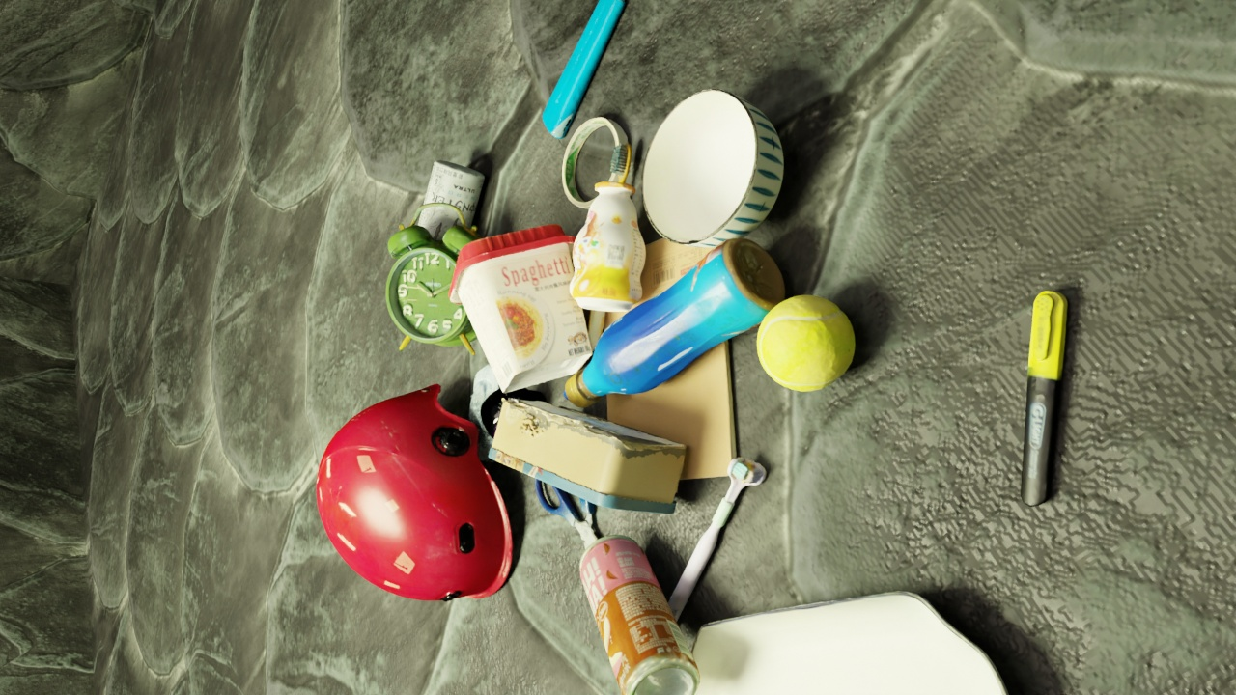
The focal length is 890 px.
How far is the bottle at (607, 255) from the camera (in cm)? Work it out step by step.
Edges: (612, 182), (606, 312)
True size parallel to the image plane ≈ 11.2 cm
Apparent size = sqrt((612 - 606)^2 + (312 - 182)^2) = 130 px
Distance = focal length * true size / apparent size = 890 * 11.2 / 130 = 76.7 cm
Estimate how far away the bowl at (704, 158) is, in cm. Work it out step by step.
Edges: (712, 89), (712, 247)
True size parallel to the image plane ≈ 12.1 cm
Apparent size = 247 - 89 = 158 px
Distance = focal length * true size / apparent size = 890 * 12.1 / 158 = 68.2 cm
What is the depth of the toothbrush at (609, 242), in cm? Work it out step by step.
Edges: (625, 142), (618, 318)
True size parallel to the image plane ≈ 15.9 cm
Apparent size = sqrt((625 - 618)^2 + (318 - 142)^2) = 176 px
Distance = focal length * true size / apparent size = 890 * 15.9 / 176 = 80.4 cm
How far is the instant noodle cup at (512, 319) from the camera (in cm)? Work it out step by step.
Edges: (505, 233), (536, 385)
True size parallel to the image plane ≈ 14.3 cm
Apparent size = sqrt((536 - 505)^2 + (385 - 233)^2) = 155 px
Distance = focal length * true size / apparent size = 890 * 14.3 / 155 = 82.1 cm
